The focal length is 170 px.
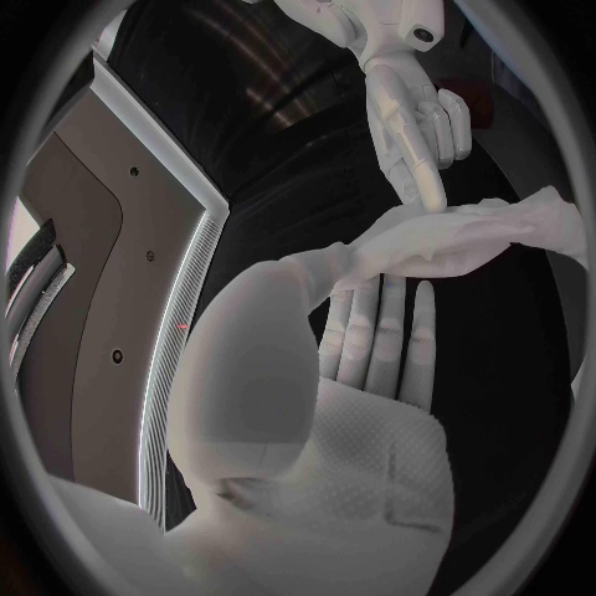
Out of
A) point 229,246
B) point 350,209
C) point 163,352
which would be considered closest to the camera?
point 350,209

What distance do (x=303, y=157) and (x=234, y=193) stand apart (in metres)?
0.83

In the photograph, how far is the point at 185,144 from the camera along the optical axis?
1.04 meters

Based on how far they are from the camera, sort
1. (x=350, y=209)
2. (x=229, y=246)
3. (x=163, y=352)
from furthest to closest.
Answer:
(x=229, y=246) > (x=163, y=352) > (x=350, y=209)

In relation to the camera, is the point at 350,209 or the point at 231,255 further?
the point at 231,255

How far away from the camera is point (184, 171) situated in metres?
1.14

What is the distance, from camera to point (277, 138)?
1.05m

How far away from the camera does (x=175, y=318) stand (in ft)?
3.76

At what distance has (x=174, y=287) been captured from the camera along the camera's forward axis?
1155 mm

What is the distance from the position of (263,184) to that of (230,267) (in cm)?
67.6

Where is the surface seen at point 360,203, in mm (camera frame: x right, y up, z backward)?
(295, 378, -740)

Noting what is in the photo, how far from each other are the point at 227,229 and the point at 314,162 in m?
0.97

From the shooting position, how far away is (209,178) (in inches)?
53.52

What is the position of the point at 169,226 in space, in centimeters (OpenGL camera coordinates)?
(-109.3, 48.3, -109.2)

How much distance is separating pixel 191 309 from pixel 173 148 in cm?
119.4

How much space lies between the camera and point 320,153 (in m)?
1.02

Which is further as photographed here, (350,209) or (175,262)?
(175,262)

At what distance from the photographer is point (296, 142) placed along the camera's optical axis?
1.06 metres

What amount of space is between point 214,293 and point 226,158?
96.4 centimetres

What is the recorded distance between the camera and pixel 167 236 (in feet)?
3.55

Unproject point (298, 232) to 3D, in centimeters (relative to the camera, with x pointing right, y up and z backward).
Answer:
(-1.1, 30.1, -92.3)

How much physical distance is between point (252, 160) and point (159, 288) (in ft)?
3.76

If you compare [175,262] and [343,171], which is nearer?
[343,171]
